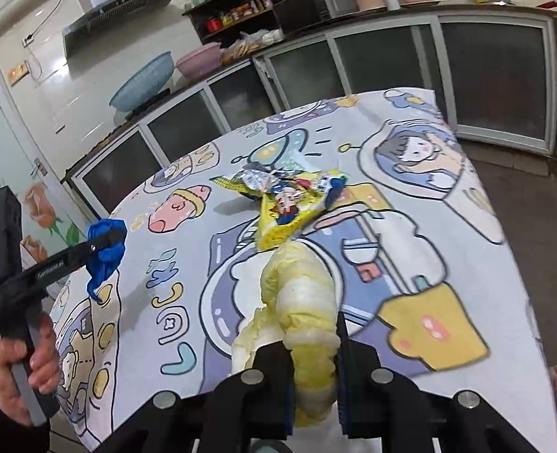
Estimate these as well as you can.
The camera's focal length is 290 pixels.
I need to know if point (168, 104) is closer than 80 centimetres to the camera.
nope
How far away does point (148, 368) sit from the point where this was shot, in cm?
approx. 26.5 centimetres
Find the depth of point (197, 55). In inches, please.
approx. 64.3 inches
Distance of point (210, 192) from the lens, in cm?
approx. 53.3 centimetres
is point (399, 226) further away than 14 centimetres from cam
yep
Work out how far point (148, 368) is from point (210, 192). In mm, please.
approx. 345 millimetres
